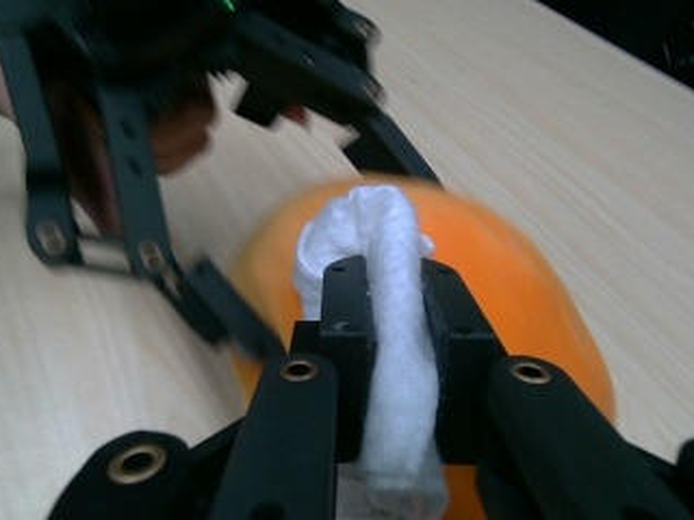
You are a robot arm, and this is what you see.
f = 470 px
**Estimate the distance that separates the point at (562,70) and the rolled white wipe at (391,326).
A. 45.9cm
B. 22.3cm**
A. 45.9cm

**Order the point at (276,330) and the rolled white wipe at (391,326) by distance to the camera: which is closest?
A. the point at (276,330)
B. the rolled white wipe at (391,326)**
B. the rolled white wipe at (391,326)

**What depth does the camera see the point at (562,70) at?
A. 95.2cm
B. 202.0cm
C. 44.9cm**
C. 44.9cm

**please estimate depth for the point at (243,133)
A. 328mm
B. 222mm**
A. 328mm

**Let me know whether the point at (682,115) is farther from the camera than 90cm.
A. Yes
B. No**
B. No

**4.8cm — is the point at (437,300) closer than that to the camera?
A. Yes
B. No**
B. No

